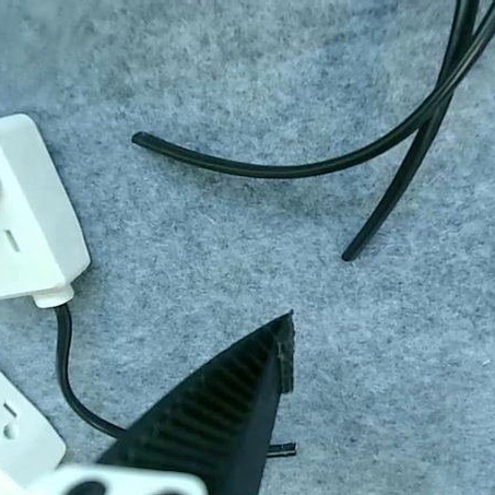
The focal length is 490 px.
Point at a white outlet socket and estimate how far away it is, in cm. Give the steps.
Location: (18, 208)
Edges: (30, 117), (30, 296)
Size in pixels = 296 - 117 = 179 px
Physical size ≈ 5.4 cm
Distance = focal length * physical size / size in pixels = 490 * 5.4 / 179 = 14.8 cm
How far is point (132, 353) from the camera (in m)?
0.18
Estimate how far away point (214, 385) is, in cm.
10.3
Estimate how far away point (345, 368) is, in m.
0.18
